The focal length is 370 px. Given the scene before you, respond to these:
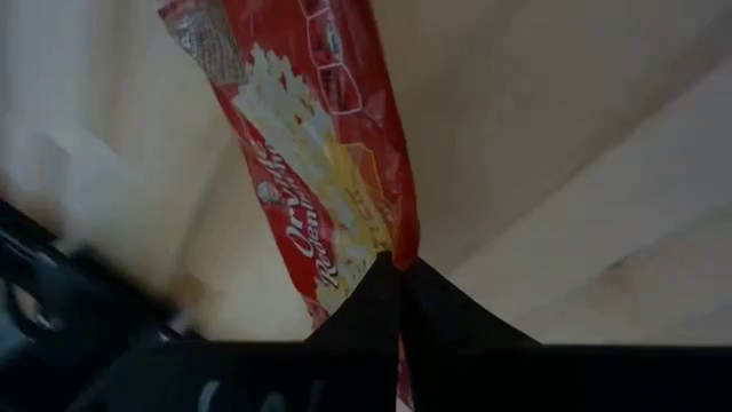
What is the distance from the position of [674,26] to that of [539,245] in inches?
3.91

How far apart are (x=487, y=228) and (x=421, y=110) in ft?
0.22

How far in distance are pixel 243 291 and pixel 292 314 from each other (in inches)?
1.49

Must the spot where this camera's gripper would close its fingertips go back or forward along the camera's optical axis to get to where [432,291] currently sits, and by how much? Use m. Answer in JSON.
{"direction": "back", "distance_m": 0.030}

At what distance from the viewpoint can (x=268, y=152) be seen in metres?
0.14

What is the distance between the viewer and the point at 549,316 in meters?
0.20

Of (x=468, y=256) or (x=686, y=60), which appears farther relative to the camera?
(x=468, y=256)

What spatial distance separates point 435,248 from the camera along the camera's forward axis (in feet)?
0.65

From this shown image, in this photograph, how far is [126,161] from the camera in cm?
22.3

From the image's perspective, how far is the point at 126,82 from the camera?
0.19m

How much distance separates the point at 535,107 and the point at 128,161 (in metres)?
0.23

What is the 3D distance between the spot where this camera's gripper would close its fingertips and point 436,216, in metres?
0.08

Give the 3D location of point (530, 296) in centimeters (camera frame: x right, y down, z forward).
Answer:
(8.6, 4.7, 19.7)

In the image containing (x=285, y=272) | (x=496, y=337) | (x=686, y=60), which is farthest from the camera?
(x=285, y=272)

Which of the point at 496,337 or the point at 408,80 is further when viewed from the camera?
the point at 408,80

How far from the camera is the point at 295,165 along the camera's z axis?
0.448 ft

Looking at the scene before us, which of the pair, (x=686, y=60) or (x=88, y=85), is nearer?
(x=686, y=60)

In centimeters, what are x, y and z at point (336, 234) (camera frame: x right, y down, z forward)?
(-1.2, 0.9, 13.4)

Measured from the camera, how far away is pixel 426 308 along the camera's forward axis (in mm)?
73

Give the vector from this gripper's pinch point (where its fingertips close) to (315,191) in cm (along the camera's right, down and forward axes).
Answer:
(-3.0, -2.6, 2.5)

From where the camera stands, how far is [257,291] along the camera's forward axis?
25.3cm

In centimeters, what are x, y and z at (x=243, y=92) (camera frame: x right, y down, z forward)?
(-4.8, -4.5, 14.0)

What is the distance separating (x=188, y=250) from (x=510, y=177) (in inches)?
8.19

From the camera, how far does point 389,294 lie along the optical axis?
78 mm

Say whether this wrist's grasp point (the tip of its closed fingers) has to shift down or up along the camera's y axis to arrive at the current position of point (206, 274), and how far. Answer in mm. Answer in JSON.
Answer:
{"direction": "down", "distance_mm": 26}

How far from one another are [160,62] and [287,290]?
0.491ft

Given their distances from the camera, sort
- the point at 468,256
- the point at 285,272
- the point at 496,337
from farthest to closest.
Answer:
the point at 285,272 → the point at 468,256 → the point at 496,337
